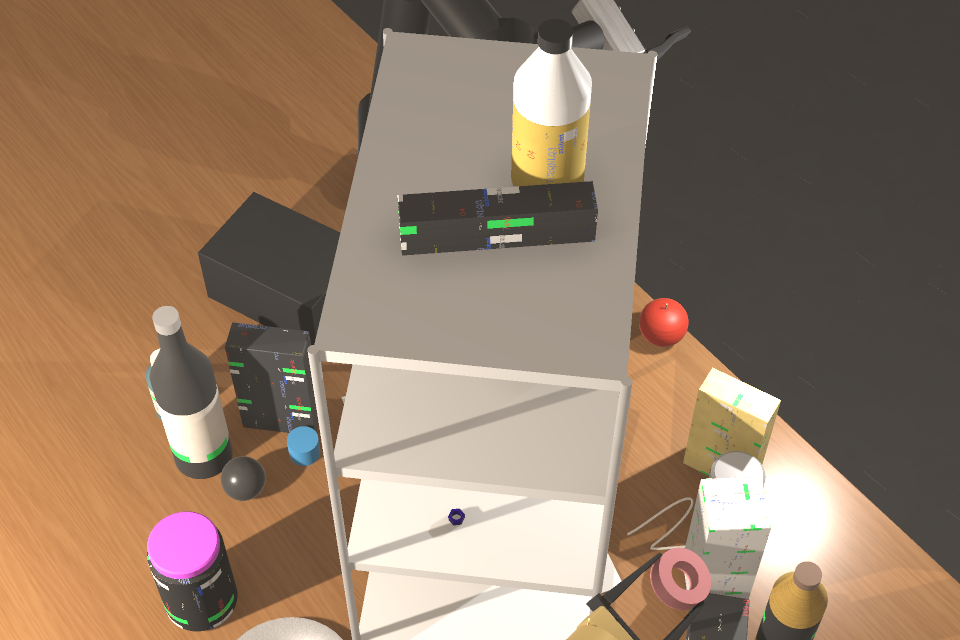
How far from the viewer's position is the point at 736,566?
1753 millimetres

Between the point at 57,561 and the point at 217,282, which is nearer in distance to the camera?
the point at 57,561

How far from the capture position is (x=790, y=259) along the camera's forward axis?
323.1 cm

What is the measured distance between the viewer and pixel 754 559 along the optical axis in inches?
68.56

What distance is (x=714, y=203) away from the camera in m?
3.326

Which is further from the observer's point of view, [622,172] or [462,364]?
[622,172]

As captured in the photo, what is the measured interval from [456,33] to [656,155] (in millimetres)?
1634

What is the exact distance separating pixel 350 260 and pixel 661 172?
2088 millimetres

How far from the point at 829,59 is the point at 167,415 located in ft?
7.446

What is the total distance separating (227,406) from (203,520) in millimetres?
298

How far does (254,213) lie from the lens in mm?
2088

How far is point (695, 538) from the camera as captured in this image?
1.775 meters

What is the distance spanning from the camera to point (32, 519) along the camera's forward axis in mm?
1911

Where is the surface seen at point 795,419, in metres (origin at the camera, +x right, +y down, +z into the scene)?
(0.627, 0.198, 2.985)

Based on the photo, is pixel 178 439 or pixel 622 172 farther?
pixel 178 439

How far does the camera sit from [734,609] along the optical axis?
177.2 cm

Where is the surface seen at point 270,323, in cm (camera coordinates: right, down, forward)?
(-29.0, 0.5, 208.1)
